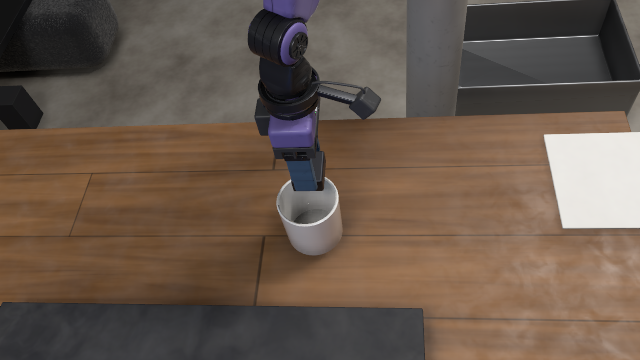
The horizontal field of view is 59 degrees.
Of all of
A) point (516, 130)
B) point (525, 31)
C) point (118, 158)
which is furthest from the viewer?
point (525, 31)

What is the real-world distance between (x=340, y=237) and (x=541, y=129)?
0.391 metres

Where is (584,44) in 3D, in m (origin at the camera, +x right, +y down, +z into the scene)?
(0.986, -0.505, 2.095)

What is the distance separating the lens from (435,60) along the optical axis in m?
1.137

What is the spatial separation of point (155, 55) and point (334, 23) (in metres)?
0.767

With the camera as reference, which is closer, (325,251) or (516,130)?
(325,251)

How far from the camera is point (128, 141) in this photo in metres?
1.043

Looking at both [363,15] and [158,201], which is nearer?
[158,201]

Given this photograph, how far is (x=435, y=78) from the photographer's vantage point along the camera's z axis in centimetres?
117.8

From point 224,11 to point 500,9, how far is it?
46.21 inches

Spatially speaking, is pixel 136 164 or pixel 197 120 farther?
pixel 197 120

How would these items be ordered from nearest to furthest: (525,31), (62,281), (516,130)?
1. (62,281)
2. (516,130)
3. (525,31)

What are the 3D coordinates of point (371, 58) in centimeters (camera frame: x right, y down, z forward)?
(20.2, -47.7, 220.7)

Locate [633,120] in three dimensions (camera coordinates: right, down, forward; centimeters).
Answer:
(105.2, -20.0, 188.5)

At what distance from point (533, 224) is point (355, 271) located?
0.277m

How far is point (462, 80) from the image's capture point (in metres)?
2.066

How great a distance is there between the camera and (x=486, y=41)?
216.6cm

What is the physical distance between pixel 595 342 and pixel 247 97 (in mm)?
1654

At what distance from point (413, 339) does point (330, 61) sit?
164.0cm

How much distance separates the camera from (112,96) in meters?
2.261

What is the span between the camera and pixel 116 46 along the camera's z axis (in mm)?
2440

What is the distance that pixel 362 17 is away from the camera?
2.353 m

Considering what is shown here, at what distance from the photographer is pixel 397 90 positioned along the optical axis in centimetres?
209.3
